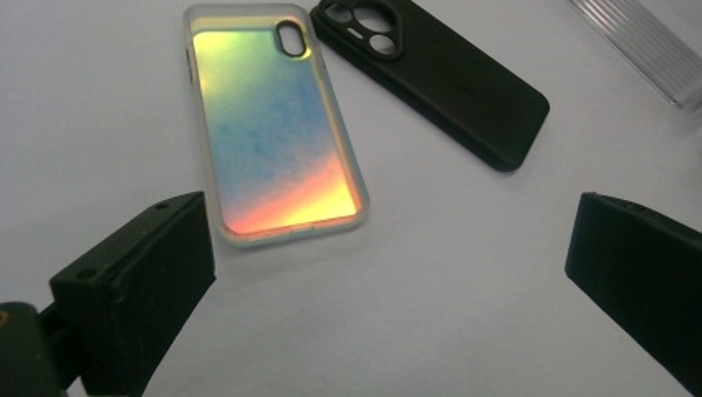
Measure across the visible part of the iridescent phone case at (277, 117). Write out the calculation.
Real span ≈ 7.5 cm
Opposite edges: (203, 128), (337, 109)
Apparent span = √((337 − 203)² + (128 − 109)²) = 135 px
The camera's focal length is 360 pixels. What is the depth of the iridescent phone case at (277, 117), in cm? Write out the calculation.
Distance from the camera = focal length × real span / apparent span = 360 × 7.5 / 135 = 20.0 cm
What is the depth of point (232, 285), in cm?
15.8
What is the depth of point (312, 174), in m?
0.190
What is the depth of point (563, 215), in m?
0.221
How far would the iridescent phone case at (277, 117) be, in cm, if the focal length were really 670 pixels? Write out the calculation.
Distance from the camera = focal length × real span / apparent span = 670 × 7.5 / 135 = 37.2 cm
